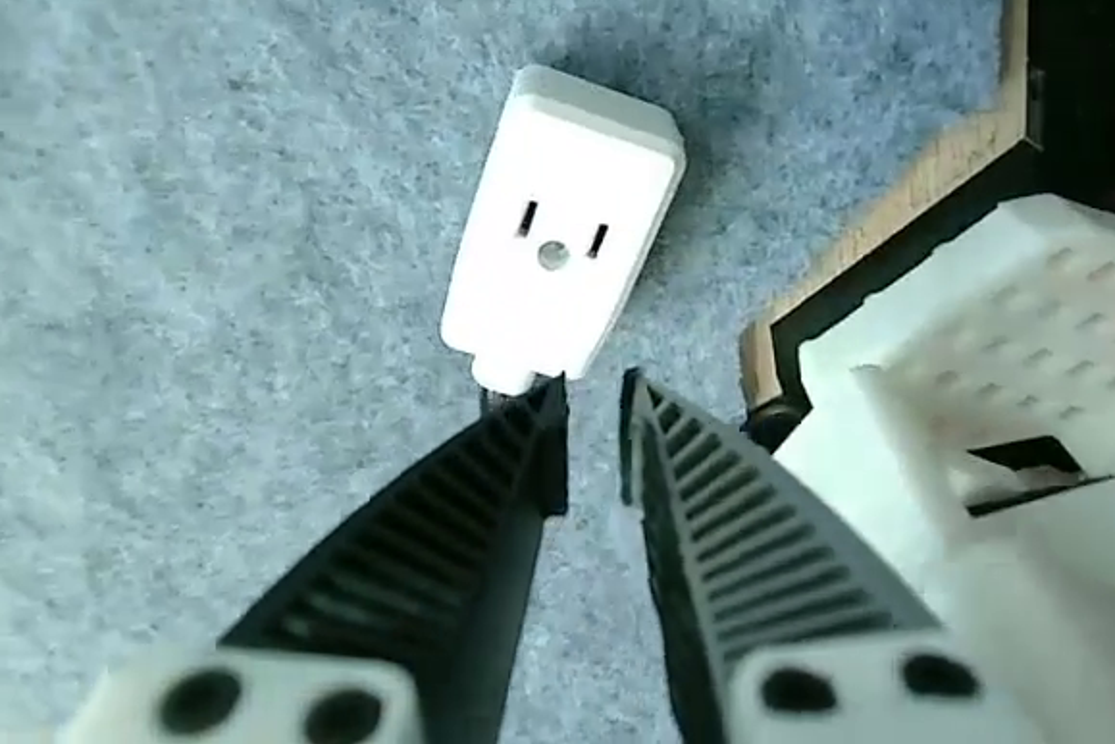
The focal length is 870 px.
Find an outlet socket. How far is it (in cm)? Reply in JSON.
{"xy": [561, 236], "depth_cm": 13.9}
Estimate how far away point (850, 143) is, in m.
0.156
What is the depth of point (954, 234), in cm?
16.4
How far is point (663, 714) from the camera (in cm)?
22.2
